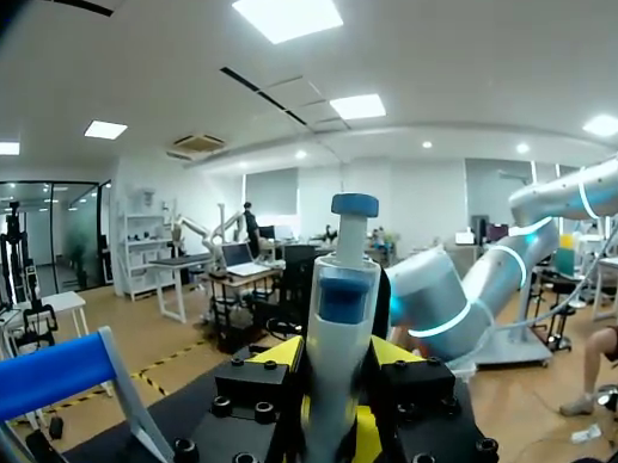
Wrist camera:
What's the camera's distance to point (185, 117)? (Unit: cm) 282.2 cm
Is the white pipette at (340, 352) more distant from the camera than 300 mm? nope
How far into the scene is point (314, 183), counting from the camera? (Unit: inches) 223.6 in
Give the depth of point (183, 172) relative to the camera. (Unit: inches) 197.9 in
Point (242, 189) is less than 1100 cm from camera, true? yep
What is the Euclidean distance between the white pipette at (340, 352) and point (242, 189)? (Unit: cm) 696.0 cm
